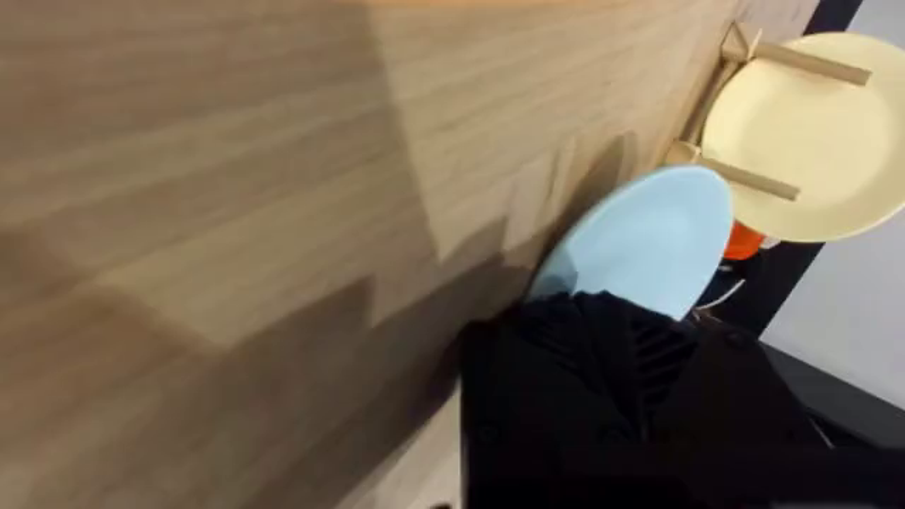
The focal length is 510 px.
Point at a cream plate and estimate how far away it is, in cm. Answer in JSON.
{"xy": [819, 135], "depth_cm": 28.7}
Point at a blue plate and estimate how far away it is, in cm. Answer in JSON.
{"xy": [639, 242], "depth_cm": 20.3}
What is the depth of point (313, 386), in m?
0.10
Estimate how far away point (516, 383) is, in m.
0.14
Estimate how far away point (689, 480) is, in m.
0.10
